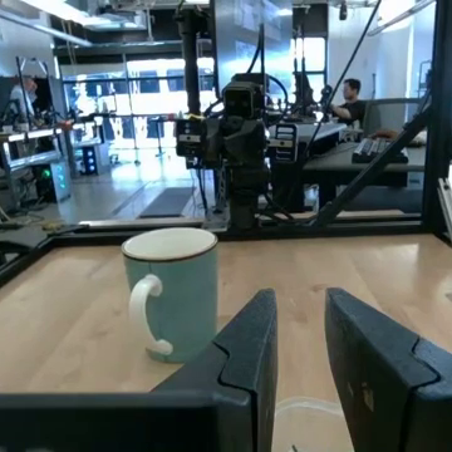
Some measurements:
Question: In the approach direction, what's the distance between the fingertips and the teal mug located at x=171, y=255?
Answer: About 9.7 inches

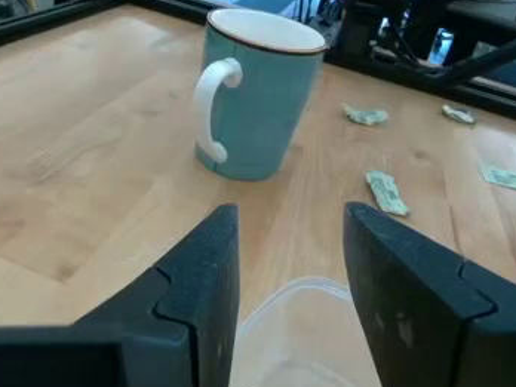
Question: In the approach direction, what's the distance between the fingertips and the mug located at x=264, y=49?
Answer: About 9.3 inches

